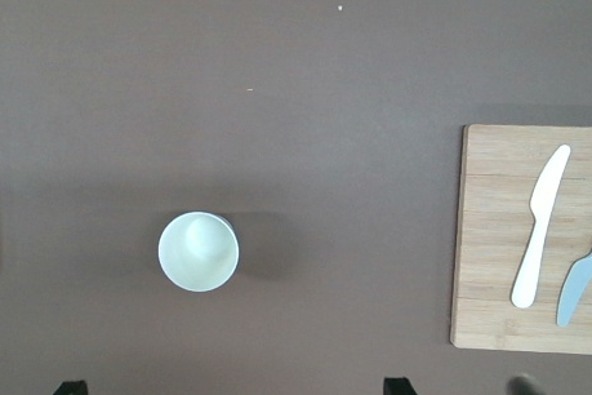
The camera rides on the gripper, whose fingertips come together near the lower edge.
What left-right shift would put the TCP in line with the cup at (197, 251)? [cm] Roughly 6.1 centimeters to the left for the cup at (197, 251).
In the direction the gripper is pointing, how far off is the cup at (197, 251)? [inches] Roughly 14.4 inches.
